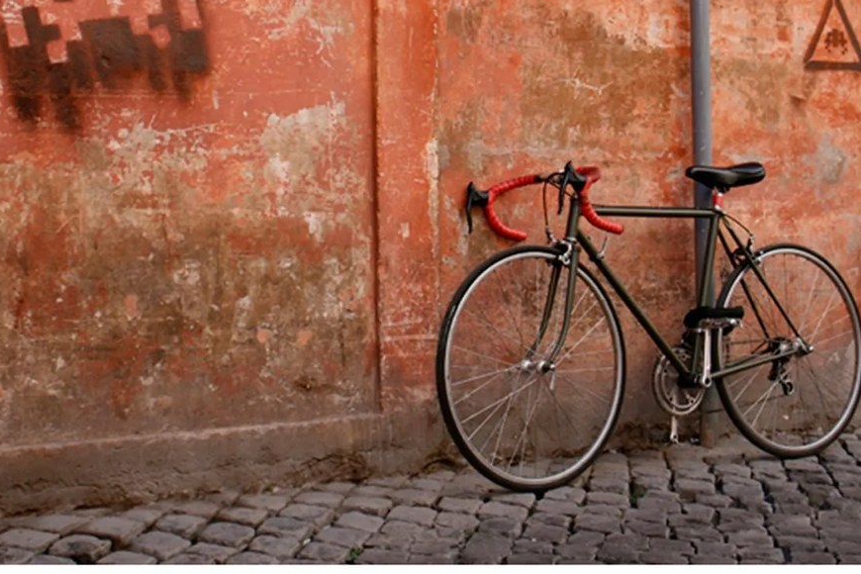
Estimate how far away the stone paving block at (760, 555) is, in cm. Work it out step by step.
Edge pixels: (737, 556), (784, 556)
Real size ≈ 15.4 cm
Size in pixels = 784 - 737 = 47 px
Focal length ≈ 1040 px
Depth = focal length * real size / size in pixels = 1040 * 15.4 / 47 = 340.8 cm
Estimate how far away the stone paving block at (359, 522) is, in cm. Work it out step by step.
Edge pixels: (338, 516), (382, 525)
Real size ≈ 15.9 cm
Size in pixels = sqrt((382 - 338)^2 + (525 - 516)^2) = 45 px
Depth = focal length * real size / size in pixels = 1040 * 15.9 / 45 = 367.5 cm
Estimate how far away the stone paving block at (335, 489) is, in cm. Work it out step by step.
Edge pixels: (319, 488), (354, 488)
Real size ≈ 13.9 cm
Size in pixels = 354 - 319 = 35 px
Depth = focal length * real size / size in pixels = 1040 * 13.9 / 35 = 413.0 cm
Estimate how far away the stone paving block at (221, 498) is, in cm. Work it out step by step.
Edge pixels: (207, 501), (241, 492)
Real size ≈ 13.4 cm
Size in pixels = sqrt((241 - 207)^2 + (501 - 492)^2) = 35 px
Depth = focal length * real size / size in pixels = 1040 * 13.4 / 35 = 398.2 cm
